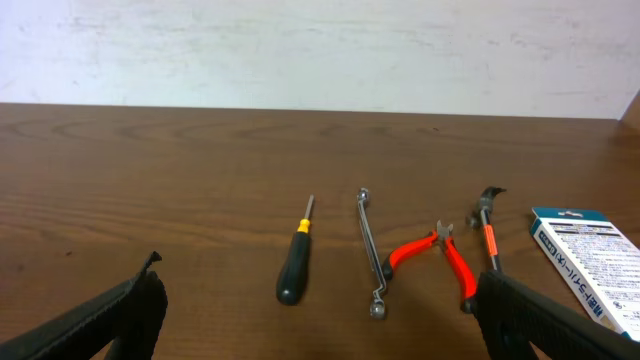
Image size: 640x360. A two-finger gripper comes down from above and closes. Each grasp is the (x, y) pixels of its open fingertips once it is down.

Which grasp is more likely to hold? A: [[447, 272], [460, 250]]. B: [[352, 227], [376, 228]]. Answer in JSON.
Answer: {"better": "B", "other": "off_balance"}

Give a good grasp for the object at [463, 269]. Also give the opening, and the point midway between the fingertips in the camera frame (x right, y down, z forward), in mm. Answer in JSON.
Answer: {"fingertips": [[389, 236], [438, 268]], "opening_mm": 56, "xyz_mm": [94, 73, 320]}

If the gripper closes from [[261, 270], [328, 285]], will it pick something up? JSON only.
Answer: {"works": true}

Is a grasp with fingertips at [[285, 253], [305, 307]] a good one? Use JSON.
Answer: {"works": false, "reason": "slips"}

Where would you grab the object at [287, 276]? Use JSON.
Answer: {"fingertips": [[277, 258], [320, 264]]}

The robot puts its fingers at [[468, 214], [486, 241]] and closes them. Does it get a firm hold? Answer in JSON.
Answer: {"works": false, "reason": "finger_hits_object"}

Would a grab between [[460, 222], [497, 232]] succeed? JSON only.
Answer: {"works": true}

